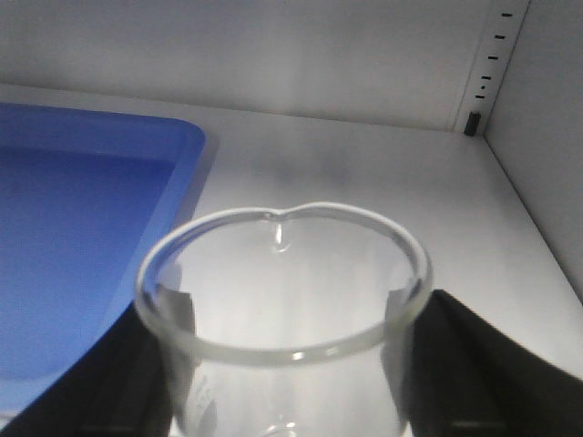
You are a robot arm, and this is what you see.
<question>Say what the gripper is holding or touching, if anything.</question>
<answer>It appears to be holding a clear, see-through object with a rounded rim.</answer>
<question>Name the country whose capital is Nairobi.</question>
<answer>Nairobi is the capital of Kenya.</answer>
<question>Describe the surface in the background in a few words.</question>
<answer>A plain grey, shelf-like surface</answer>
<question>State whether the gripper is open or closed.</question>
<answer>The gripper is partly open, with its fingers apart.</answer>
<question>How far back is the spot at [347, 17] relative to the spot at [261, 180], as seen by the camera?</question>
<answer>6.5 cm</answer>
<question>Is the spot at [253, 141] farther from the camera than the spot at [482, 353], or is it the other way around?</question>
<answer>the spot at [253, 141]</answer>
<question>Camera-to-spot at [257, 272] range?</question>
<answer>12.0 cm</answer>
<question>How far away does the blue tray at [74, 237] sit from the point where this was shot?</question>
<answer>29.9 cm</answer>
